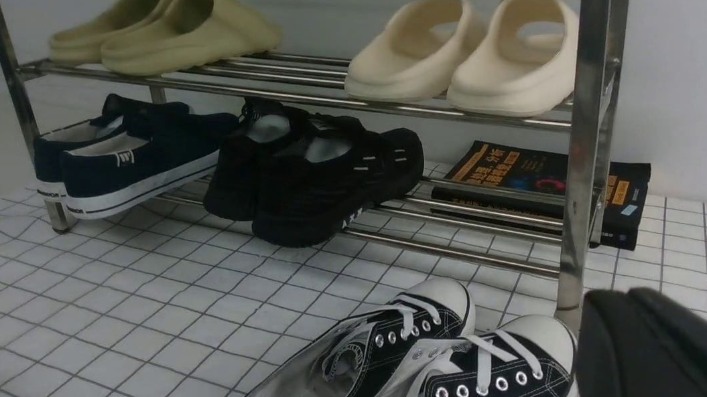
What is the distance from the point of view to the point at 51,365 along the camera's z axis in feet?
1.917

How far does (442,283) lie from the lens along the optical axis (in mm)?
564

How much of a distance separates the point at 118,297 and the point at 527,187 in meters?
0.532

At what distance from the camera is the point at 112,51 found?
721 mm

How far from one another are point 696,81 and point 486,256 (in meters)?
0.374

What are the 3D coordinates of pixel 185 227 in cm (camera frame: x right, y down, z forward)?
(-22.5, 3.9, 82.0)

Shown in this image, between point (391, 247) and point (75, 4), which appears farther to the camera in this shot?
point (75, 4)

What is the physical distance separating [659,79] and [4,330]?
0.834 m

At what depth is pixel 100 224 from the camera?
2.757ft

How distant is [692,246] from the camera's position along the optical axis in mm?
723

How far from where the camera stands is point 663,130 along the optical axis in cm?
81.9

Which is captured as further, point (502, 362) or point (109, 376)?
point (109, 376)

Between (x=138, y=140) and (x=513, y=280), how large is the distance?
0.466 m

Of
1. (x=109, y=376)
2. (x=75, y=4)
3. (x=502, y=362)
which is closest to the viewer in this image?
(x=502, y=362)

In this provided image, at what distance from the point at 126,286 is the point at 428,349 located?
1.345 ft

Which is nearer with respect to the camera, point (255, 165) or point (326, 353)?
point (326, 353)

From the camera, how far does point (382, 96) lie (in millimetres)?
580

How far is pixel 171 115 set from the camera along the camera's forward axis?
756 mm

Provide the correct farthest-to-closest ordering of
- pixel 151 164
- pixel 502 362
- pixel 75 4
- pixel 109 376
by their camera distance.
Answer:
pixel 75 4
pixel 151 164
pixel 109 376
pixel 502 362

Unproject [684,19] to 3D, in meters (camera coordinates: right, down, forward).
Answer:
(0.416, -0.225, 0.754)

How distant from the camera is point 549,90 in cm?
51.5

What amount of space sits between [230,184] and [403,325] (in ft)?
0.936

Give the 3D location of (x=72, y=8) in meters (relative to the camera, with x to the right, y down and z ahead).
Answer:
(-0.548, -0.372, 1.200)
